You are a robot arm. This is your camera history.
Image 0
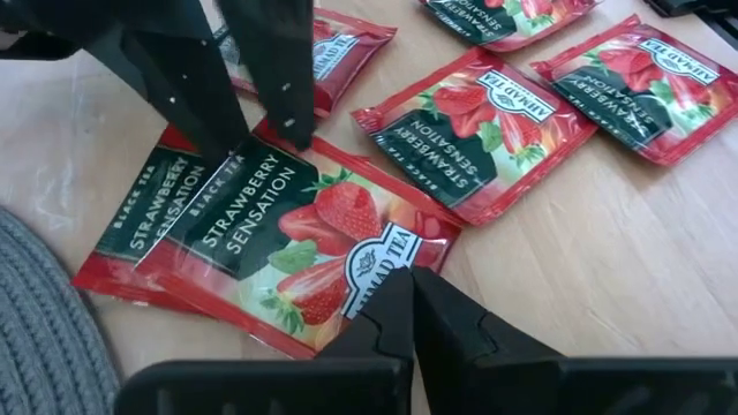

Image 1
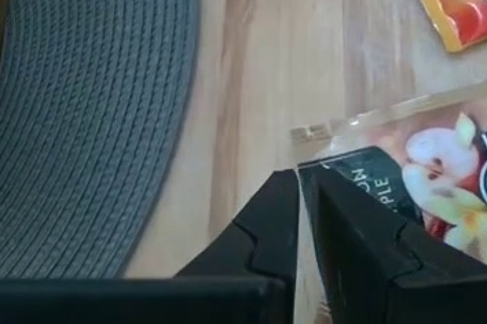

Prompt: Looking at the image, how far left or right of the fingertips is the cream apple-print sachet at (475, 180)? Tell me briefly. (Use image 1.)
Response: Best guess: 48 millimeters right.

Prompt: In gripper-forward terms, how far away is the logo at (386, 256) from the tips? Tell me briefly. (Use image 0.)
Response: 7 millimeters.

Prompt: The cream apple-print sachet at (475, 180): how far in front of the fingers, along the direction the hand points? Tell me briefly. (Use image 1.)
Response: 9 millimeters ahead.

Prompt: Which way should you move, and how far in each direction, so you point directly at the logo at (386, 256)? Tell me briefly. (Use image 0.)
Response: Jog 6 millimeters left and 3 millimeters up.

